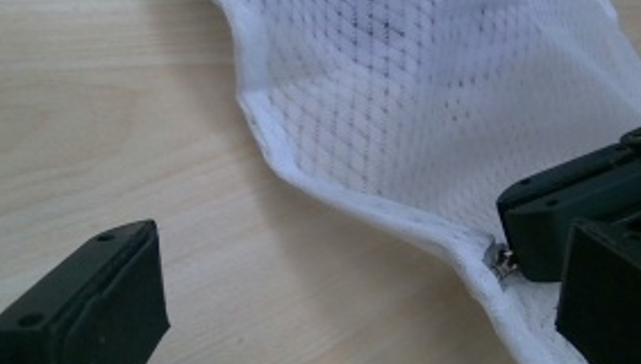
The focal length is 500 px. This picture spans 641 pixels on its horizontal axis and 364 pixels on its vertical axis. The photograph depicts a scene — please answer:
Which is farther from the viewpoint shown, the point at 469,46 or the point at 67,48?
the point at 469,46

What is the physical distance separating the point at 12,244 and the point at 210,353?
65mm

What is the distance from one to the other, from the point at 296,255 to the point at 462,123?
10.4cm

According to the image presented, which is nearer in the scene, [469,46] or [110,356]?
[110,356]

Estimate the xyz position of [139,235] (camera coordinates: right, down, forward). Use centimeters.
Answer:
(-3.4, 1.0, 9.1)

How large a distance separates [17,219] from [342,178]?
109 millimetres

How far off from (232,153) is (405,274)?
0.267 ft

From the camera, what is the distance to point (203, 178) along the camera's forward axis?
0.173 m

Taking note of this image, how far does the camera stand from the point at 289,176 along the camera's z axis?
179 mm

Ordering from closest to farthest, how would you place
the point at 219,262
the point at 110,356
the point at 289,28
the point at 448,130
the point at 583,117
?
the point at 110,356
the point at 219,262
the point at 289,28
the point at 448,130
the point at 583,117

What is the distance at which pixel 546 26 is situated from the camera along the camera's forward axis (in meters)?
0.274

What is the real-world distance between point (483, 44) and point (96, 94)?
179mm

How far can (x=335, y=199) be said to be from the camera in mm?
176

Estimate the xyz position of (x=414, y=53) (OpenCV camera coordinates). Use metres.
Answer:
(0.042, -0.057, 0.224)

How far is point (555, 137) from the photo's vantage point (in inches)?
10.02

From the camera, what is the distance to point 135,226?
0.094 meters

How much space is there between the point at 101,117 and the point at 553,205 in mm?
144

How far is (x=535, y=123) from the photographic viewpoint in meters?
0.252

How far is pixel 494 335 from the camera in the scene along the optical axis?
20.0 centimetres

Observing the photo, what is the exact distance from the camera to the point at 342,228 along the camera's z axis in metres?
0.190

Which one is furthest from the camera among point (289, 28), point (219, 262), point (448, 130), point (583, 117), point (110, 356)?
point (583, 117)

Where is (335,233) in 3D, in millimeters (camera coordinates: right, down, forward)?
(6, 20, 188)

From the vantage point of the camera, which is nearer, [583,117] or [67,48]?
[67,48]
